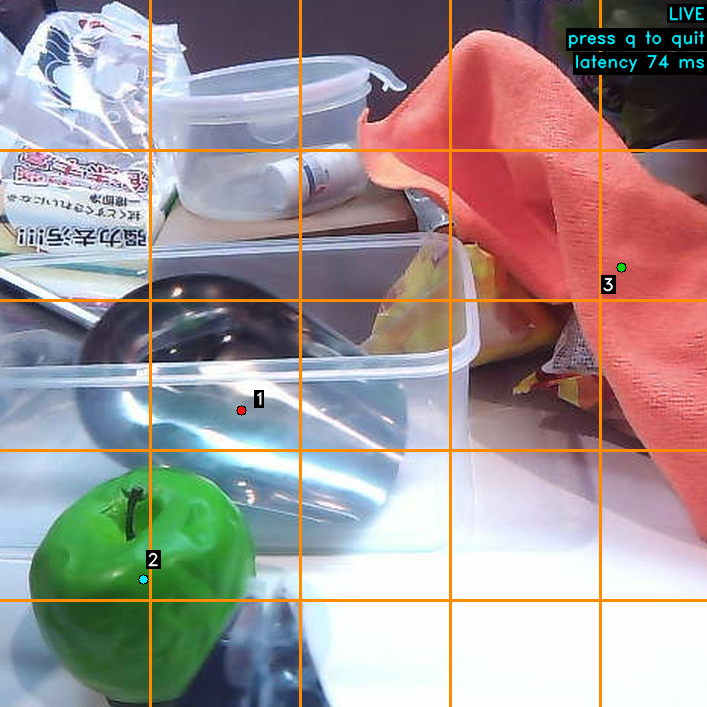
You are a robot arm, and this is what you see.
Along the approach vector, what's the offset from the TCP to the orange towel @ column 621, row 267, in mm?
220 mm
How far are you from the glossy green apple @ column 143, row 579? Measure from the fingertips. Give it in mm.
147 mm
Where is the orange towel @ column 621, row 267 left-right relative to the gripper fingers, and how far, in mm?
136 mm right
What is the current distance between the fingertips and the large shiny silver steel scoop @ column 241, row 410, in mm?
192 mm
